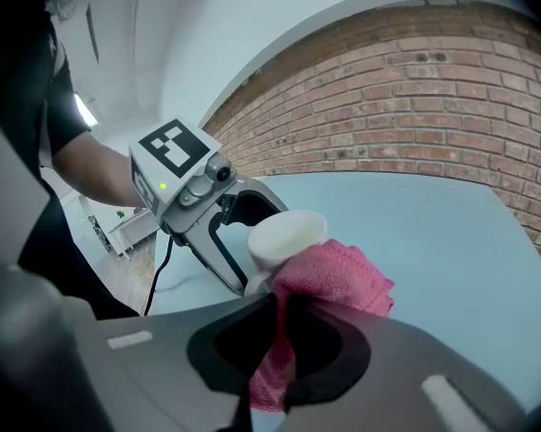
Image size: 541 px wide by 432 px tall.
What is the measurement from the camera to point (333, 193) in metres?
0.418

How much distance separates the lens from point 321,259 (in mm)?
94

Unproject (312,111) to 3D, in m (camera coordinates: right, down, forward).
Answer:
(0.186, -0.499, 0.587)

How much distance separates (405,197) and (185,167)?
0.442 metres

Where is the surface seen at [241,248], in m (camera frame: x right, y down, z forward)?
(-0.061, 0.065, 0.288)

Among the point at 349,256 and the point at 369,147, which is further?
the point at 369,147

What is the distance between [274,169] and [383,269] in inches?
35.84

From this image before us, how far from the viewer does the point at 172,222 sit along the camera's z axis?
126 mm

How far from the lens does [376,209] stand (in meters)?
0.274

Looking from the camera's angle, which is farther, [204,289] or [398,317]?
[204,289]

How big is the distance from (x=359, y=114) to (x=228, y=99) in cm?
96.3

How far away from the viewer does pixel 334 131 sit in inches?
22.19

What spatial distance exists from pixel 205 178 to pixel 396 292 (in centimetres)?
24.6

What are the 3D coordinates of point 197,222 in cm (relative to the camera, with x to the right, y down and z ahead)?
(-7.4, 0.6, 13.8)

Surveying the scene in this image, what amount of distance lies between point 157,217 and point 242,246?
0.603 feet

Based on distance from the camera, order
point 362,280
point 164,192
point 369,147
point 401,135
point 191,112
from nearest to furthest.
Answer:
point 362,280 < point 164,192 < point 401,135 < point 369,147 < point 191,112

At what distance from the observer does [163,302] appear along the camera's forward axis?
0.673 ft

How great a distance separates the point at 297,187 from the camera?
56.7 cm

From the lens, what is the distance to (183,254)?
340 mm

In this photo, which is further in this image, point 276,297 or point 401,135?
point 401,135

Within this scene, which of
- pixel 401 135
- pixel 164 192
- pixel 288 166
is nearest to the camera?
pixel 164 192

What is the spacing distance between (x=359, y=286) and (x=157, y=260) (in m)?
0.488

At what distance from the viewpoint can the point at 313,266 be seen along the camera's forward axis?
95mm
